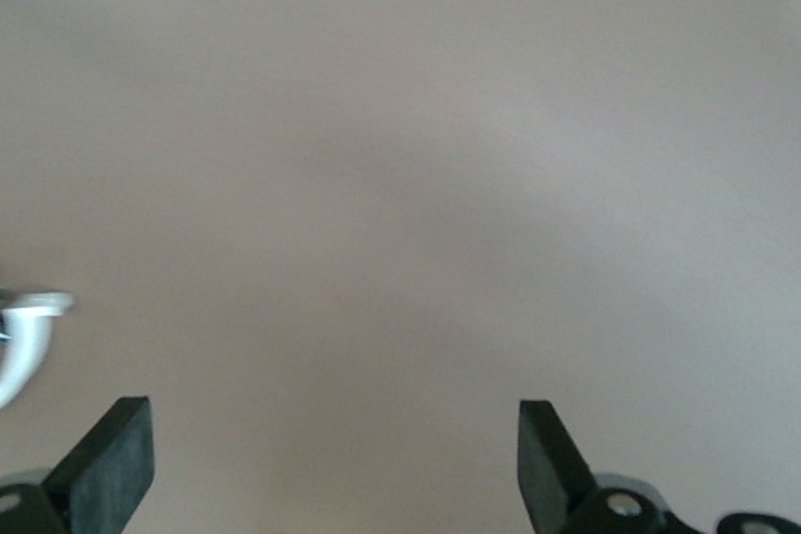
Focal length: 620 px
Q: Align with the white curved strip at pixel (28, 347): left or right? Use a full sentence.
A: The side of the gripper that the white curved strip at pixel (28, 347) is on is the left.
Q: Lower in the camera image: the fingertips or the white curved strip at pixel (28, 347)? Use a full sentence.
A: In the camera image, the fingertips appear lower than the white curved strip at pixel (28, 347).
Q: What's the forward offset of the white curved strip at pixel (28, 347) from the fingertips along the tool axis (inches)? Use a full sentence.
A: In the gripper's forward direction, the gap from the tips to the white curved strip at pixel (28, 347) measures 10.4 inches.
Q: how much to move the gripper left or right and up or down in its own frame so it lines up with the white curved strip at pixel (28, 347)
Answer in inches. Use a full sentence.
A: The in-plane displacement from the gripper axis to the white curved strip at pixel (28, 347) amounts to 9.2 inches to the left and 2.6 inches down.
